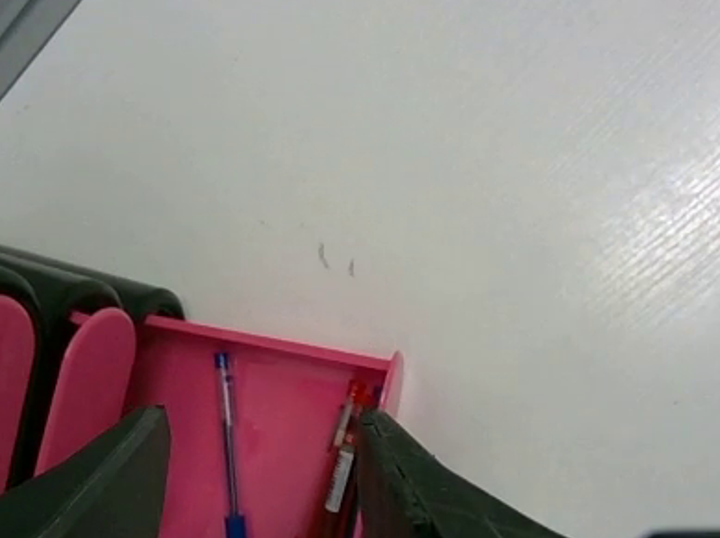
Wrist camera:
The range from the camera to the blue pen @ <230, 483> is 37 cm.
The lateral move that lines the hand up with the blue pen @ <230, 483> is 2 cm to the left.
